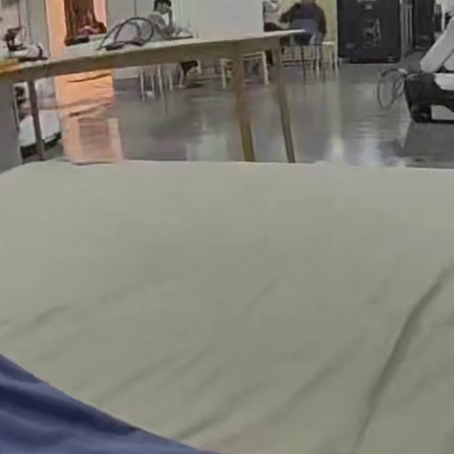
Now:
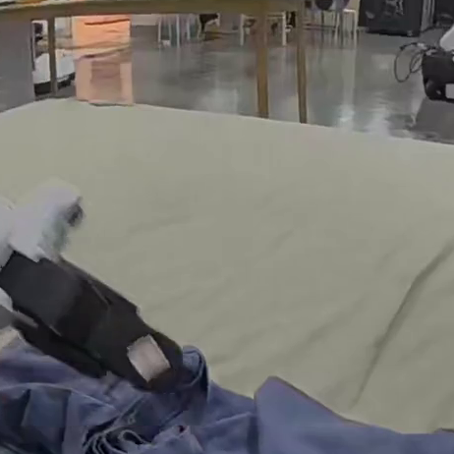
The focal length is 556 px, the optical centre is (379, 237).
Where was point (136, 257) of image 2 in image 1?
[123, 320]
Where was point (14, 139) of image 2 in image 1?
out of view
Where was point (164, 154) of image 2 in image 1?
[148, 209]
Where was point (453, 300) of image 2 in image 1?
[450, 332]
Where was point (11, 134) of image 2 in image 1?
out of view
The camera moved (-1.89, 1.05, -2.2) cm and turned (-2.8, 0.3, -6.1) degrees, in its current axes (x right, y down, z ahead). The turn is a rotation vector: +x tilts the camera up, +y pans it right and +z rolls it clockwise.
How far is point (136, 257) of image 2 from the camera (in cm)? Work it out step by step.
In image 1: (123, 320)
Lens distortion: too large to triangulate
Depth by eye ≈ 64.8 cm
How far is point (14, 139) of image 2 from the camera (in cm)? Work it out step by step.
In image 1: out of view, so can't triangulate
Depth by eye ≈ 110.0 cm
